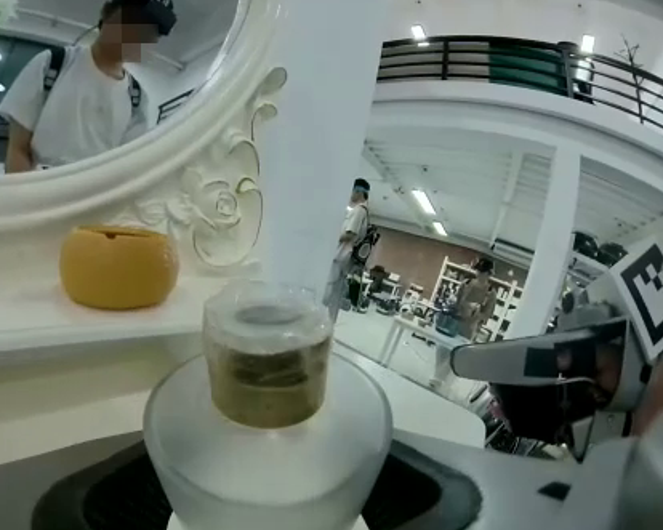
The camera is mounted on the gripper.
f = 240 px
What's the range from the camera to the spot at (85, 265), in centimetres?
11 cm.

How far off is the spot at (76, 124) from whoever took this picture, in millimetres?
144 mm.

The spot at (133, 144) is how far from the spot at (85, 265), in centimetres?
14 cm.

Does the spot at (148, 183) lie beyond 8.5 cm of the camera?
Yes.

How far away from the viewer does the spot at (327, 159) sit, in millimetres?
546 mm.

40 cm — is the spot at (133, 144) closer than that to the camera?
Yes.

